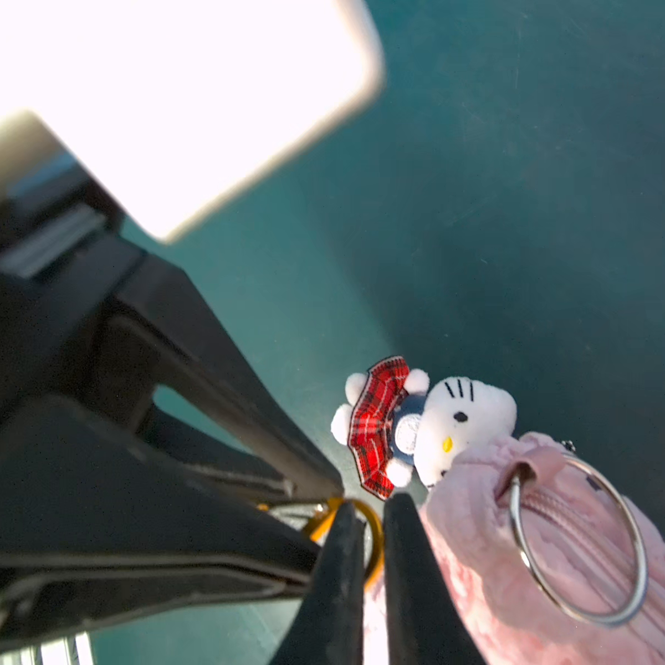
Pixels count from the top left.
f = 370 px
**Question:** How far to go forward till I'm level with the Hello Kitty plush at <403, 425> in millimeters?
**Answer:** about 77 mm

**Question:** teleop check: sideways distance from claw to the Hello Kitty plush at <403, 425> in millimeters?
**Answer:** right by 15 mm

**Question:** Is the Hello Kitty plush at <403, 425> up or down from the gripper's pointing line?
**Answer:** down

